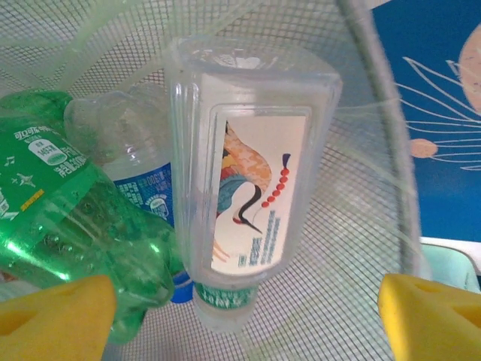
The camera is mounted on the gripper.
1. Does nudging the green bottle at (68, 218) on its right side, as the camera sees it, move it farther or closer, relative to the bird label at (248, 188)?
farther
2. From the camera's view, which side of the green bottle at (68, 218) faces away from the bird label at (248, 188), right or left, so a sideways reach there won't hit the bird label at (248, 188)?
left
